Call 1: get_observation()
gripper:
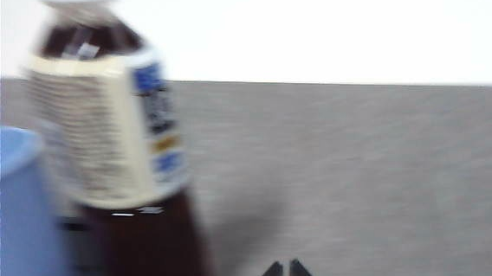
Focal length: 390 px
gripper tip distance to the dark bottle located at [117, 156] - 111 mm
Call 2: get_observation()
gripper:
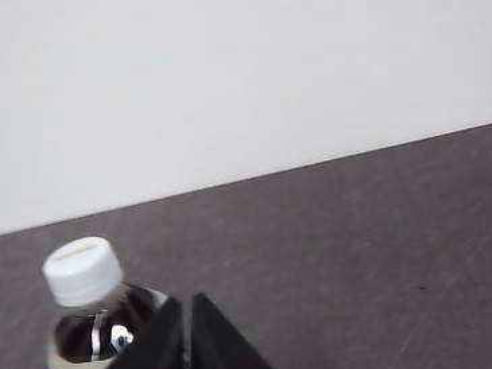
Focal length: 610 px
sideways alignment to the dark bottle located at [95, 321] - left by 38 mm
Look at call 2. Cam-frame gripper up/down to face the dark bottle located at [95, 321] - down
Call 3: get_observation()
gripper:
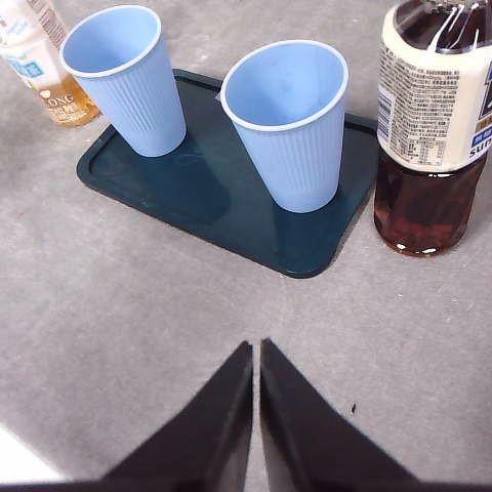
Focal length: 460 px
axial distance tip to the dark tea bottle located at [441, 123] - 129 mm
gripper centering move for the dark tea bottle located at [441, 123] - right by 91 mm and up by 45 mm
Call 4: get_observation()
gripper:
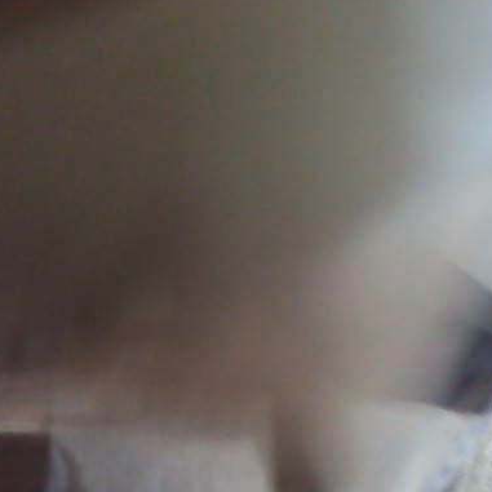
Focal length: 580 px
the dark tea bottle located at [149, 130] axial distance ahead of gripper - 87 mm
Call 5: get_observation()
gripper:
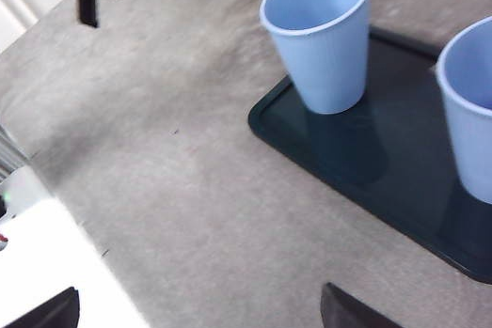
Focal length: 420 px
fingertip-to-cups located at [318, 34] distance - 253 mm
